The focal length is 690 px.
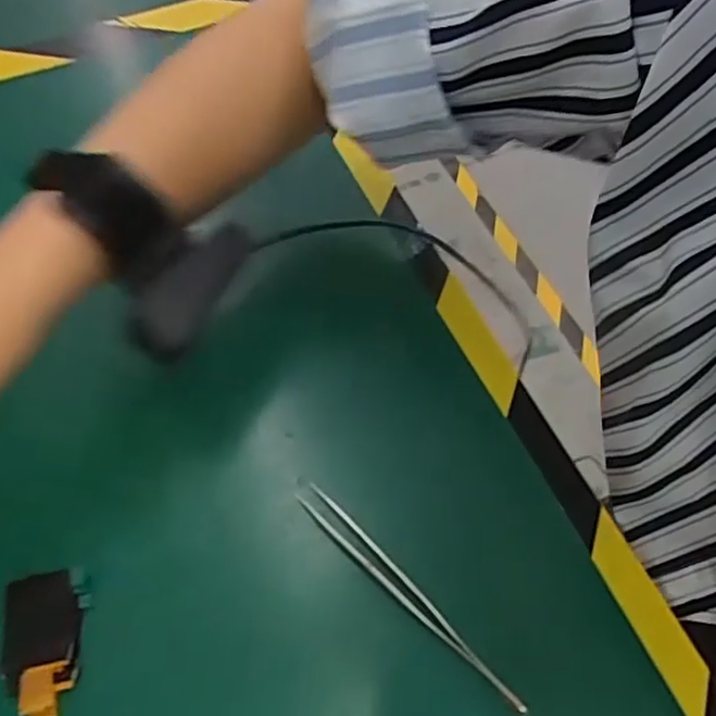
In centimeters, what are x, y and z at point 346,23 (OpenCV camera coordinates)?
(-0.5, -13.3, 27.1)

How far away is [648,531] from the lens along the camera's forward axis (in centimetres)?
36.3

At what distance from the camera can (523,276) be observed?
1.341 meters

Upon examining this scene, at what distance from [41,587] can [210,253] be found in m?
0.165

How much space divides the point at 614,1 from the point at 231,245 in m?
0.196

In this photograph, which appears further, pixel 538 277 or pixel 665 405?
pixel 538 277

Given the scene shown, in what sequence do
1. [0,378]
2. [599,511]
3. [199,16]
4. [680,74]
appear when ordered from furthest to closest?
[199,16], [599,511], [0,378], [680,74]

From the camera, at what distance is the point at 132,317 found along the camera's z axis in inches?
11.85

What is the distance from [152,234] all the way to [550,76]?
17.8 cm

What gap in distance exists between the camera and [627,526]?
0.373 m

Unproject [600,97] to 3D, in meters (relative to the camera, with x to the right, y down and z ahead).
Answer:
(0.084, -0.091, 0.235)

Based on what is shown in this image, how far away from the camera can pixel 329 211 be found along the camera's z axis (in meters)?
0.473

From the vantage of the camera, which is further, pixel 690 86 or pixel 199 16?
pixel 199 16

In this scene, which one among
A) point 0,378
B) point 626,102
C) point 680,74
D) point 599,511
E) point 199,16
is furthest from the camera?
point 199,16

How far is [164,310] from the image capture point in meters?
0.307

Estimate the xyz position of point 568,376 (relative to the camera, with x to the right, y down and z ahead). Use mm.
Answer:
(366, 32, 1188)

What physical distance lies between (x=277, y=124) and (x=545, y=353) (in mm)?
986

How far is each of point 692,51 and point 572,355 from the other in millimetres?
1068

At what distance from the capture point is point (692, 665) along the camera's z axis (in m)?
0.279

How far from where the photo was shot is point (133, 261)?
29.8cm

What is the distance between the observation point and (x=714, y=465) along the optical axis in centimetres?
31.4

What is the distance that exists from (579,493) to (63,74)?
0.481 meters
